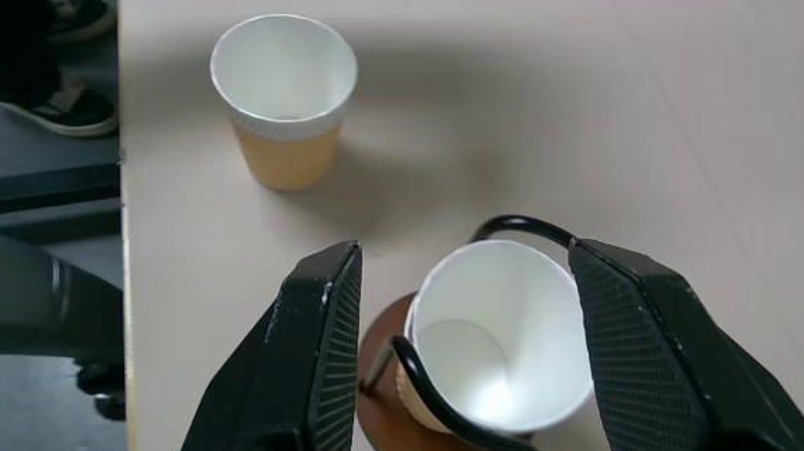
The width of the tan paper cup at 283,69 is 0.070 m.
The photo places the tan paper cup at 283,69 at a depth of 0.326 m.
